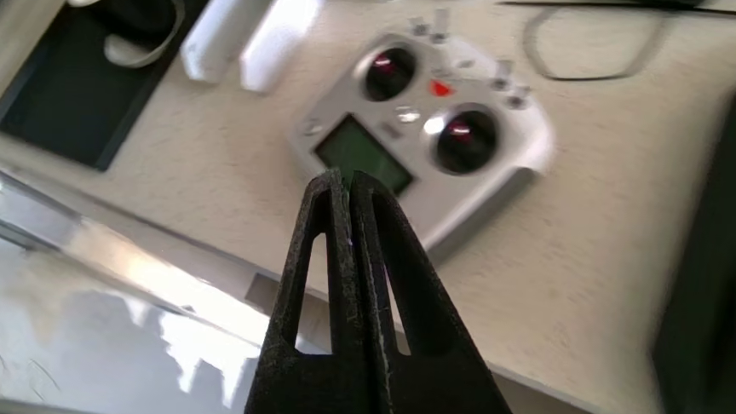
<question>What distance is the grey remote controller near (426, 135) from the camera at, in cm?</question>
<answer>It's about 40.0 cm away.</answer>
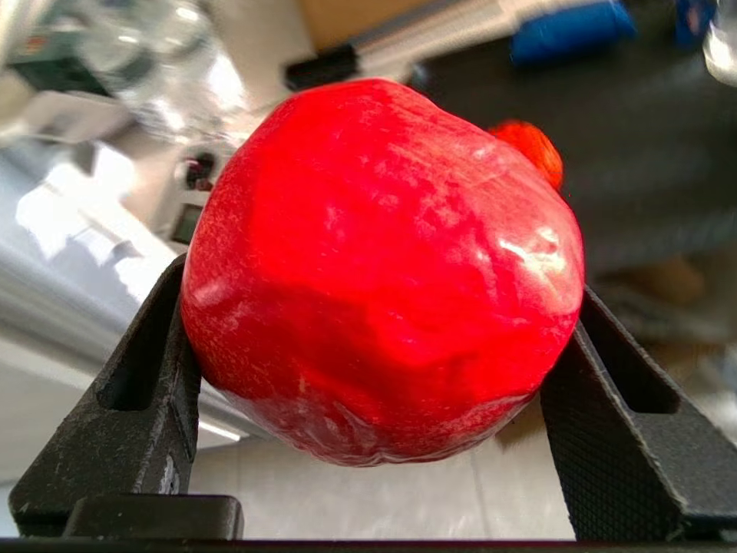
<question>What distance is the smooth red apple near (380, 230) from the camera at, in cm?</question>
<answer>It's about 7.1 cm away.</answer>
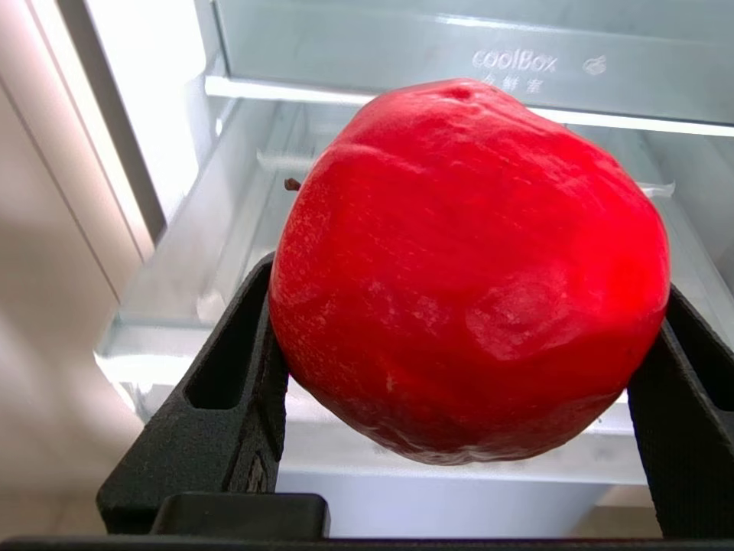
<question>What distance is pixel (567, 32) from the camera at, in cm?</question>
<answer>It's about 35.2 cm away.</answer>
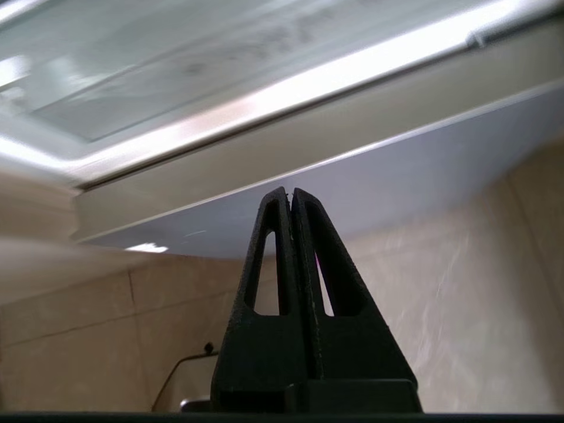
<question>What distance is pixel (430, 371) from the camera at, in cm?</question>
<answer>It's about 98.3 cm away.</answer>
